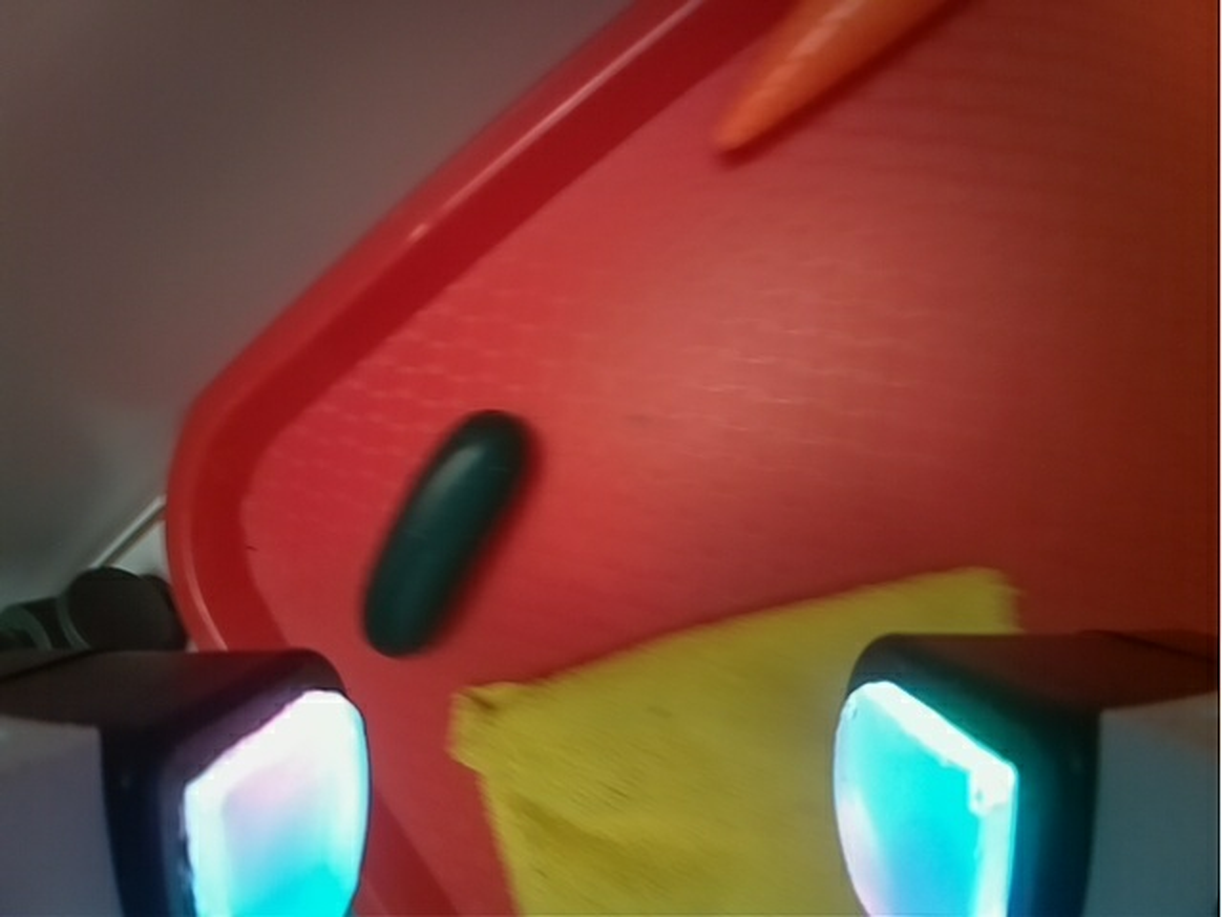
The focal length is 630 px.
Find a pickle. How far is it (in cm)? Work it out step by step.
Position in the image: (445, 528)
Edge pixels: (377, 650), (508, 415)
Span in pixels = √((508 − 377)² + (650 − 415)²) = 269 px
Actual span ≈ 8.0 cm
Distance = focal length × actual span / span in pixels = 630 × 8.0 / 269 = 18.7 cm
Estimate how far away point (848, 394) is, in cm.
15.7
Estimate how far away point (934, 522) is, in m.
0.153
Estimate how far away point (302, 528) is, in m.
0.202
